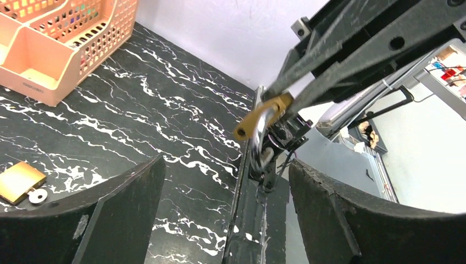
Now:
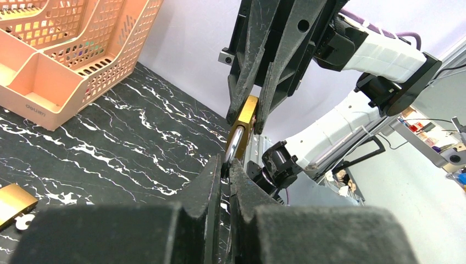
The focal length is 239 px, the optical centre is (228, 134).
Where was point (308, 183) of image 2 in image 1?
[320, 141]
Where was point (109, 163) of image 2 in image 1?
[112, 134]
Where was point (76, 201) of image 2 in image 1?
[82, 174]
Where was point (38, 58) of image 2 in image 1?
[25, 32]
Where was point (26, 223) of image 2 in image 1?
[39, 197]
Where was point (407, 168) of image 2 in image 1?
[438, 117]
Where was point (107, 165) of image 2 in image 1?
[110, 137]
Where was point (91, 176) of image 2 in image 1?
[95, 149]
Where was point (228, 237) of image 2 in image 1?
[233, 200]
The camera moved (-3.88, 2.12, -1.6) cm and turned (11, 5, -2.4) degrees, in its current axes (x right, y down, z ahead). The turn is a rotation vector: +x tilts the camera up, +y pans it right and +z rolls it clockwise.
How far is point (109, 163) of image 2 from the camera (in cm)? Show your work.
Same point in image 1: (112, 134)
Lens distortion: small
Corrected for the turn = (112, 134) rotated by (-11, -5, 2.4) degrees = (82, 176)
Disparity in x = 82 - 109 = -27 px
Pixels from centre = 82 - 228 = -146 px
Depth = (focal length × move right - pixels from centre × move ahead) / disparity = (239 × (-3.88) - (-146) × (-1.6)) / (-27) = (-927.32 - 233.6) / (-27) = -1160.92 / (-27) = 43.0 cm
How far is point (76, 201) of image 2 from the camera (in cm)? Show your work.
Same point in image 1: (82, 174)
Lens distortion: small
Corrected for the turn = (82, 174) rotated by (-11, -5, 2.4) degrees = (40, 220)
Disparity in x = 40 - 76 = -36 px
Pixels from centre = 40 - 228 = -188 px
Depth = (focal length × move right - pixels from centre × move ahead) / disparity = (239 × (-3.88) - (-188) × (-1.6)) / (-36) = (-927.32 - 300.8) / (-36) = -1228.12 / (-36) = 34.1 cm
